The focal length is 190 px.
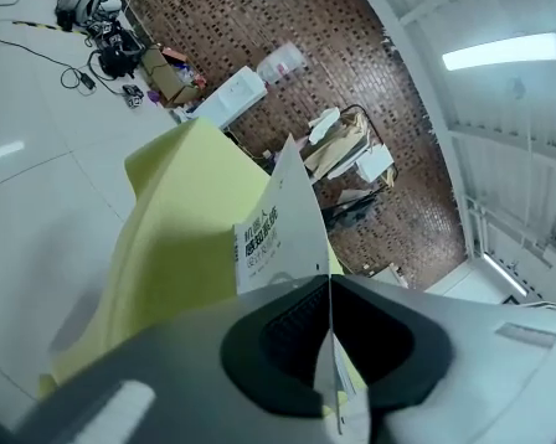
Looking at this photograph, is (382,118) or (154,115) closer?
(154,115)

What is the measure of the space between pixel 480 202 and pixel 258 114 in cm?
359.7

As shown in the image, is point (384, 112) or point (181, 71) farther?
point (384, 112)

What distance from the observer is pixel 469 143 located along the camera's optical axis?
1.672 meters

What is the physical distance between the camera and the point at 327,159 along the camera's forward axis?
1.561 metres

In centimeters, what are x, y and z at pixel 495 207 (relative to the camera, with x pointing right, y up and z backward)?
(340.0, 4.6, -177.5)

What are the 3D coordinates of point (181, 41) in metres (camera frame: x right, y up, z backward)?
(-1.243, 1.942, -1.520)

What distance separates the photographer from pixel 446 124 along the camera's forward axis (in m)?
1.732

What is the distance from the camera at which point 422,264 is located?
3.230 m

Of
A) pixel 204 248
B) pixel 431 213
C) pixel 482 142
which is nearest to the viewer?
pixel 204 248

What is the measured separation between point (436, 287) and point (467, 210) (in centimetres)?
221.1

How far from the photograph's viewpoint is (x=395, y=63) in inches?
56.91

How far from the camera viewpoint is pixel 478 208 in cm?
206.9

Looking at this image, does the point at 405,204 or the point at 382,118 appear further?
the point at 405,204

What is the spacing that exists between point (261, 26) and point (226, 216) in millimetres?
2334

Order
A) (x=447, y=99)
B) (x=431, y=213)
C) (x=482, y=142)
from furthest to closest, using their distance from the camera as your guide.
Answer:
(x=431, y=213)
(x=447, y=99)
(x=482, y=142)

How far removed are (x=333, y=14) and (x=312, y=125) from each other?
4.613 ft

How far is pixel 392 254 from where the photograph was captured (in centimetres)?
304.6

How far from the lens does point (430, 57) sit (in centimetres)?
128.5

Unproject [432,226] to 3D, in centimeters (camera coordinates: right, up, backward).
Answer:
(273.1, -18.8, -269.9)

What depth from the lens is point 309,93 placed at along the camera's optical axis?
177.7 centimetres

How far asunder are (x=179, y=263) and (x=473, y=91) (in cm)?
287.6

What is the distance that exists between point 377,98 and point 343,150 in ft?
3.409
